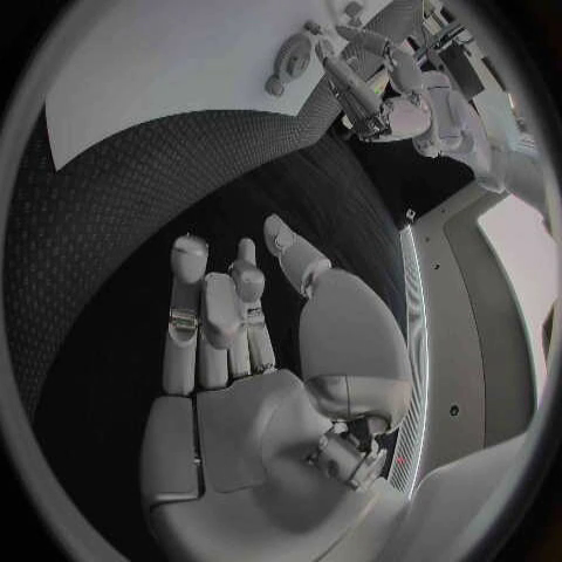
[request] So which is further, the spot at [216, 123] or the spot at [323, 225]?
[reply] The spot at [323, 225]
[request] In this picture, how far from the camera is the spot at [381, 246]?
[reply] About 58.6 inches
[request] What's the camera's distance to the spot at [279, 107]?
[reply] About 7.9 inches
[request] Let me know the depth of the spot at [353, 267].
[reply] About 42.8 inches
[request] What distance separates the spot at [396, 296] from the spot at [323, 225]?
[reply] About 44.3 inches
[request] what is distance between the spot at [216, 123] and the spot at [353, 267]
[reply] About 45.0 inches
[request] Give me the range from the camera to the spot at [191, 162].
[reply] About 6.0 inches
